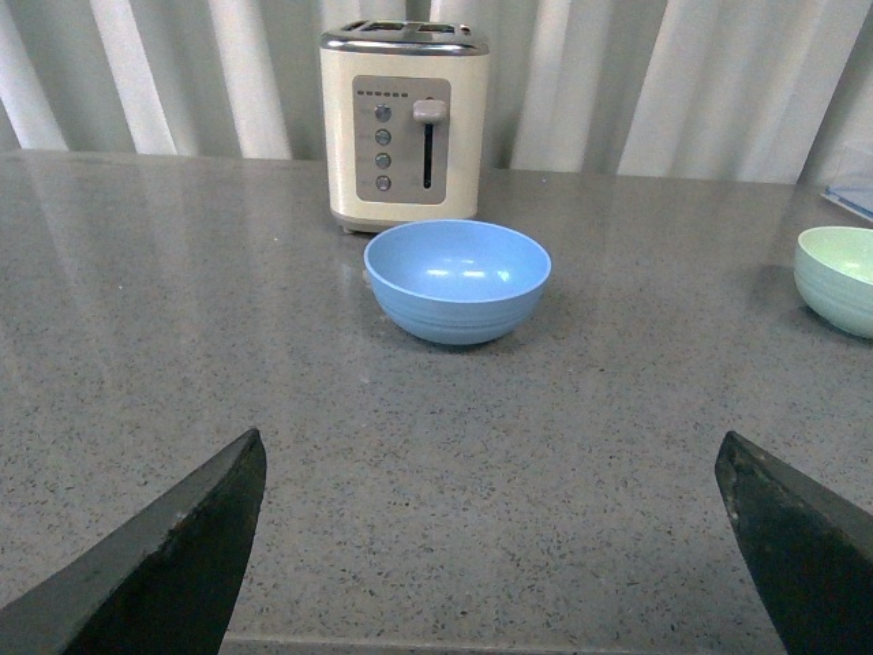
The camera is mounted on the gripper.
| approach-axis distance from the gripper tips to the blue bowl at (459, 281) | 33.5 cm |
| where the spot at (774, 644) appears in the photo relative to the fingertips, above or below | below |
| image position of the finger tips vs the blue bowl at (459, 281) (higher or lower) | lower |
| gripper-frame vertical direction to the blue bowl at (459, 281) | down |
